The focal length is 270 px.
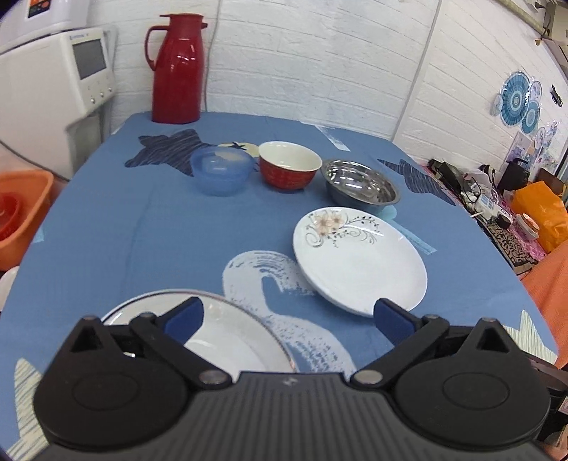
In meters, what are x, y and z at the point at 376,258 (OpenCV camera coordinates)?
(0.115, 0.031, 0.353)

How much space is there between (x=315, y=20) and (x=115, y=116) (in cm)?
64.9

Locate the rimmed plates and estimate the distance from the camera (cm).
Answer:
[227,329], 20.3 cm

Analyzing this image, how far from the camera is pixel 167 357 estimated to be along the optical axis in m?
0.065

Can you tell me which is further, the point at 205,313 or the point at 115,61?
the point at 115,61

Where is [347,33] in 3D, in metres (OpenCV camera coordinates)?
(0.160, -0.603, 0.605)

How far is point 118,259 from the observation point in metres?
0.252

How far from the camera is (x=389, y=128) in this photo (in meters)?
0.867

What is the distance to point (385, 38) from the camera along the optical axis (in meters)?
0.626

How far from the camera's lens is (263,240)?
33.6 cm

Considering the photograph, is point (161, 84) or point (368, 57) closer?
point (161, 84)

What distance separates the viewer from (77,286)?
0.688 ft

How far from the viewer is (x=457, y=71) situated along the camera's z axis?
2.369ft

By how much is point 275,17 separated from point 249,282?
700 millimetres

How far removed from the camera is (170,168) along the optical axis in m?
0.414

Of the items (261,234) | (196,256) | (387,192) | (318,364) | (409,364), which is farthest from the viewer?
(387,192)

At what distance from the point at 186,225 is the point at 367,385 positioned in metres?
0.312

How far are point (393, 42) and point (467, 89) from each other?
1.359 feet
